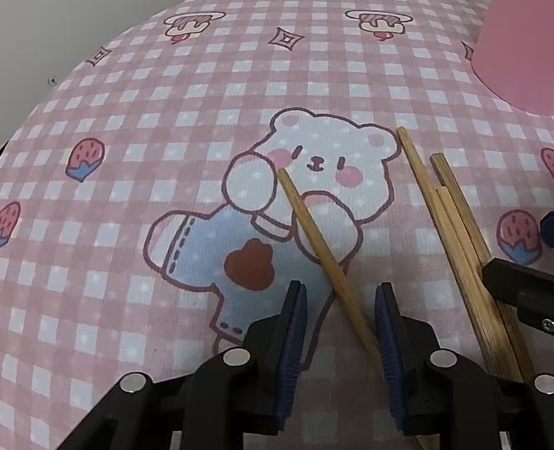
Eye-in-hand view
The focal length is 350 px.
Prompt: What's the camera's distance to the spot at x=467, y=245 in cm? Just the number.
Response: 13.0

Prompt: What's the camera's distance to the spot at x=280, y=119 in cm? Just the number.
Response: 17.4

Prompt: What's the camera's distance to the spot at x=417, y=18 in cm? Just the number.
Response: 22.8

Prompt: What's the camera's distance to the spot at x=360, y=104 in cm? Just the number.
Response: 17.7

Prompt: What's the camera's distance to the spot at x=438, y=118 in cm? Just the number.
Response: 17.0

